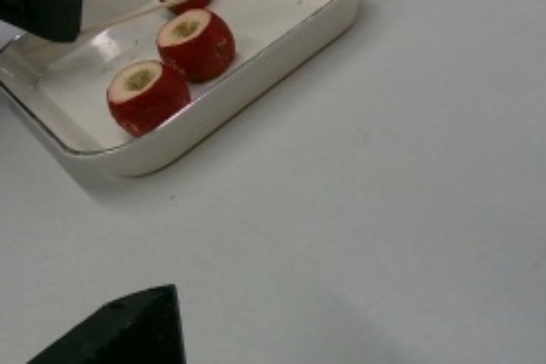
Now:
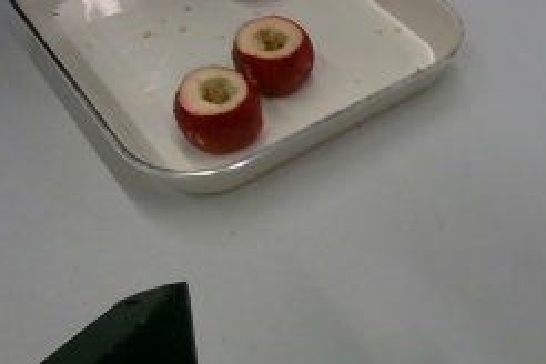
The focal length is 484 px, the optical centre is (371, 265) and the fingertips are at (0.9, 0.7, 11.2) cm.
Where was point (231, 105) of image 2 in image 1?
[149, 85]
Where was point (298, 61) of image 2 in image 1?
[211, 38]
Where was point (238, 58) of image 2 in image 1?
[162, 54]
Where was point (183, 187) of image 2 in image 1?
[125, 171]
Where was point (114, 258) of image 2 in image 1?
[76, 244]
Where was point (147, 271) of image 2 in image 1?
[104, 248]
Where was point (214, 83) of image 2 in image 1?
[138, 76]
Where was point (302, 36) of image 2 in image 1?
[211, 16]
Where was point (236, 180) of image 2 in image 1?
[171, 153]
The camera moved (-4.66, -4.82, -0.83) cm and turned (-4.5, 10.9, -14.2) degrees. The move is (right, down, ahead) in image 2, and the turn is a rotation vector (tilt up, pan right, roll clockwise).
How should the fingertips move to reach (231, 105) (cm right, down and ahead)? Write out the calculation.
Same point in image 1: (149, 85)
Lens distortion: small
With the camera's turn undone = (149, 85) rotated by (4.5, -10.9, 14.2) degrees = (81, -52)
Parallax in y = -52 - 105 = -157 px
Pixels from centre = -52 - 265 = -317 px
Depth = (focal length * move down - pixels from centre * move ahead) / parallax = (484 * (-4.82) - (-317) * (-0.83)) / (-157) = (-2332.88 - 263.11) / (-157) = -2595.99 / (-157) = 16.5 cm
Right of the camera = (x - centre x) * depth / focal length = (231 - 371) * 16.5 / 484 = -4.8 cm
Down from the camera = (y - centre y) * depth / focal length = (105 - 265) * 16.5 / 484 = -5.5 cm
Offset = (right, down, depth) - fingertips = (-4.8, -5.5, 16.5) - (0.9, 0.7, 11.2) = (-5.7, -6.2, 5.3) cm
Between the fingers? no
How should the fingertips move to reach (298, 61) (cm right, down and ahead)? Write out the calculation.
Same point in image 1: (211, 38)
Lens distortion: small
With the camera's turn undone = (211, 38) rotated by (4.5, -10.9, 14.2) degrees = (167, -79)
Parallax in y = -79 - 61 = -140 px
Pixels from centre = -79 - 265 = -344 px
Depth = (focal length * move down - pixels from centre * move ahead) / parallax = (484 * (-4.82) - (-344) * (-0.83)) / (-140) = (-2332.88 - 285.52) / (-140) = -2618.4 / (-140) = 18.7 cm
Right of the camera = (x - centre x) * depth / focal length = (298 - 371) * 18.7 / 484 = -2.8 cm
Down from the camera = (y - centre y) * depth / focal length = (61 - 265) * 18.7 / 484 = -7.9 cm
Offset = (right, down, depth) - fingertips = (-2.8, -7.9, 18.7) - (0.9, 0.7, 11.2) = (-3.7, -8.6, 7.5) cm
Between the fingers? no
